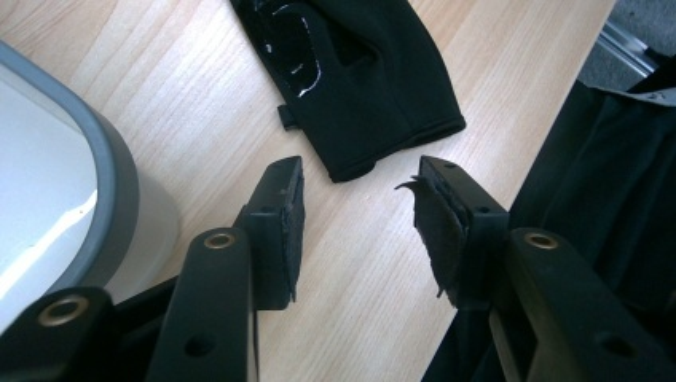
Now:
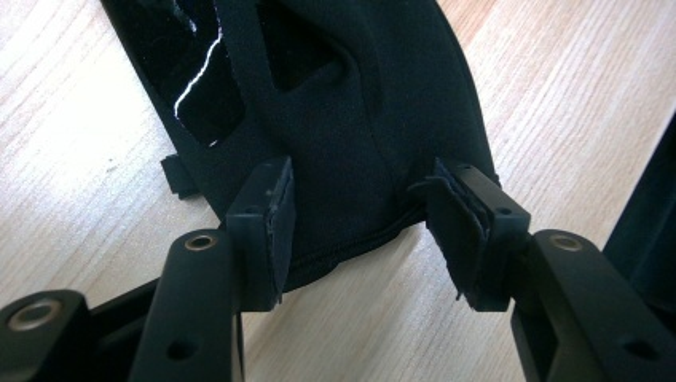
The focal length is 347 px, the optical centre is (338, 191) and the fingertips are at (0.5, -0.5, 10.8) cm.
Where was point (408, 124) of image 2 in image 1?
[414, 88]
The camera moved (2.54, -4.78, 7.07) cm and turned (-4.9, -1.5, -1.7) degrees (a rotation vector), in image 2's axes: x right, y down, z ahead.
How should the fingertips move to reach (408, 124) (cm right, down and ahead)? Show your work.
In image 1: (414, 88)
Lens distortion: small
Corrected for the turn = (414, 88) rotated by (4.9, 1.5, 1.7) degrees = (430, 57)
Disparity in y = 57 - 124 = -67 px
Pixels from centre = 57 - 191 = -134 px
Depth = (focal length × move down - pixels from centre × move ahead) / disparity = (347 × (-4.78) - (-134) × 7.07) / (-67) = (-1658.66 - (-947.38)) / (-67) = -711.28 / (-67) = 10.6 cm
Right of the camera = (x - centre x) × depth / focal length = (408 - 338) × 10.6 / 347 = 2.1 cm
Down from the camera = (y - centre y) × depth / focal length = (124 - 191) × 10.6 / 347 = -2.0 cm
Offset = (right, down, depth) - fingertips = (2.1, -2.0, 10.6) - (0.5, -0.5, 10.8) = (1.6, -1.5, -0.2) cm
Would the fingertips close on that exact spot? maybe
